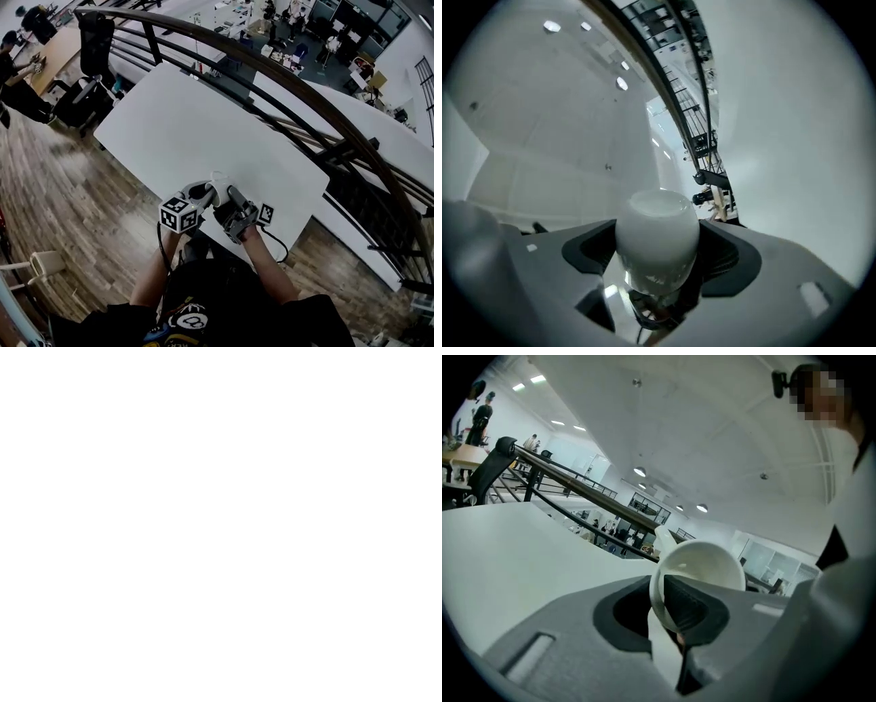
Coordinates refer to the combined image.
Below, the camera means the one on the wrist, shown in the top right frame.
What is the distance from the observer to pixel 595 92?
3.06m

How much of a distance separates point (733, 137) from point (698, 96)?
3.86 meters

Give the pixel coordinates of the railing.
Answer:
(673, 81)

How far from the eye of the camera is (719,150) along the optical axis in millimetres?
809

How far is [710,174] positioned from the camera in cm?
129.7

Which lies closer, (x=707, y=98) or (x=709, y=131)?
(x=707, y=98)

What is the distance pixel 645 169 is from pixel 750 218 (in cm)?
299.1

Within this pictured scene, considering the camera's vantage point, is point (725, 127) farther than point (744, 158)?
Yes

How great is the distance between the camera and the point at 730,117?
0.39m

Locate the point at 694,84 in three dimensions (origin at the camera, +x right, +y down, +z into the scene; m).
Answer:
(1.523, -3.744, 3.429)

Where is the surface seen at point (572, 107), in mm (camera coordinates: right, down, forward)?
(-2647, -1994, 2264)

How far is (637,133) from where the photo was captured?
3.78 m

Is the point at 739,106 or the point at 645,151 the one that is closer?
the point at 739,106

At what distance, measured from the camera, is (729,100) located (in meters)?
0.33

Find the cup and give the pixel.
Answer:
[657, 227]

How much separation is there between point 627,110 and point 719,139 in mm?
4825

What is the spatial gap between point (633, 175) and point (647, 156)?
76.6 centimetres

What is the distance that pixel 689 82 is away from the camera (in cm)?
352.8

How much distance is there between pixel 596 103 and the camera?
3.07m
